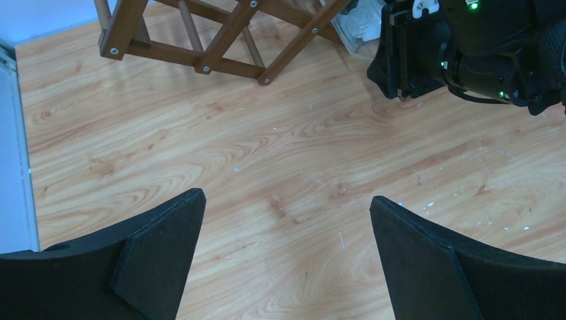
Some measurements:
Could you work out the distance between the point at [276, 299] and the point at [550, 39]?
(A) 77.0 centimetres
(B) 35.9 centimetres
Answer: B
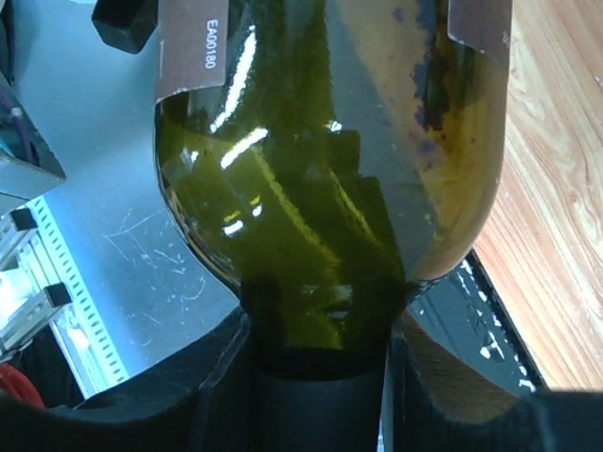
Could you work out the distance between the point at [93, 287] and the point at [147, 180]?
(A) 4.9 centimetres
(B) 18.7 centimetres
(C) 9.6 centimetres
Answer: B
